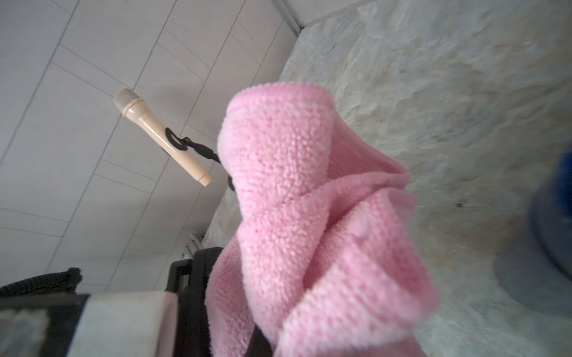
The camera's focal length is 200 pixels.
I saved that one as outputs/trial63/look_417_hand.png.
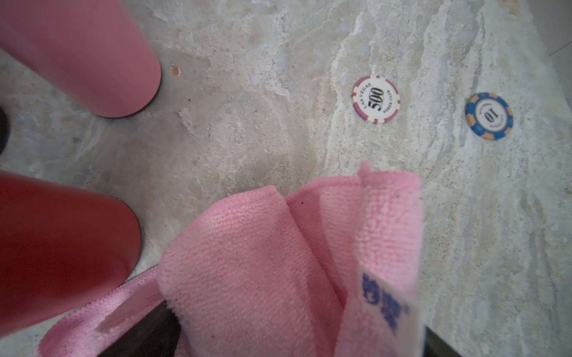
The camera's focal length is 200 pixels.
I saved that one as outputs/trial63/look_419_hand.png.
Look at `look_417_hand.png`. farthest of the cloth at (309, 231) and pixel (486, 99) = pixel (486, 99)
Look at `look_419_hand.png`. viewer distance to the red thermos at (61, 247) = 3 inches
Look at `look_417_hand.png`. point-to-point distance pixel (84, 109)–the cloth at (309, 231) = 24 inches
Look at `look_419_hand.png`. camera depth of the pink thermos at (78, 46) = 4 inches
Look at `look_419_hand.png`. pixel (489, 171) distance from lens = 7 inches
